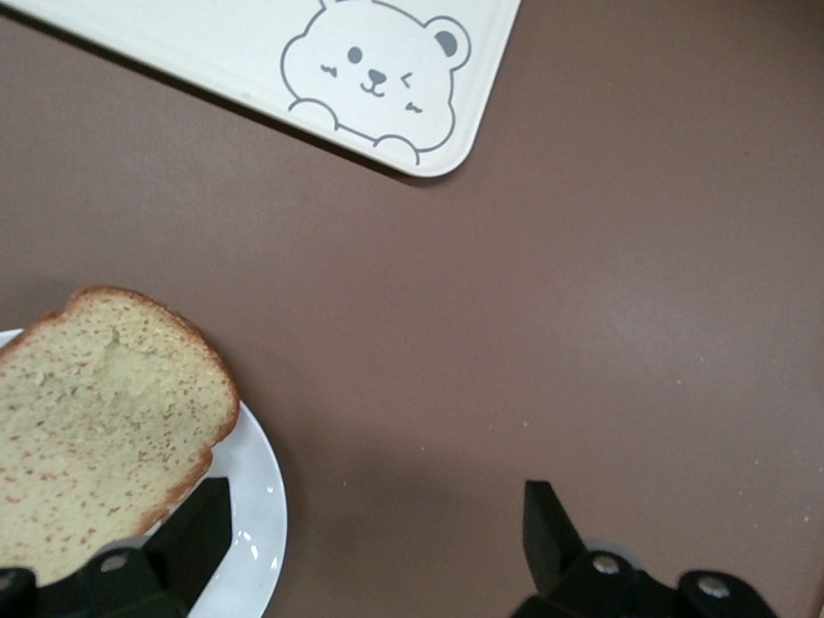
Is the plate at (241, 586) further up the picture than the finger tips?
No.
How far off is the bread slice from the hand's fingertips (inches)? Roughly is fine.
The bread slice lies roughly 6 inches from the fingertips.
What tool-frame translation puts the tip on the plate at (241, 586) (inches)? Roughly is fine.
Relative to the gripper's fingertips, the plate at (241, 586) is positioned 3 inches to the left, 4 inches down and 4 inches forward.
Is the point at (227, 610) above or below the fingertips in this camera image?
In the camera image, the point at (227, 610) is below the fingertips.
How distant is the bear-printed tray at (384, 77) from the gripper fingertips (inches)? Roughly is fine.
The gap from the gripper tips to the bear-printed tray is around 10 inches.
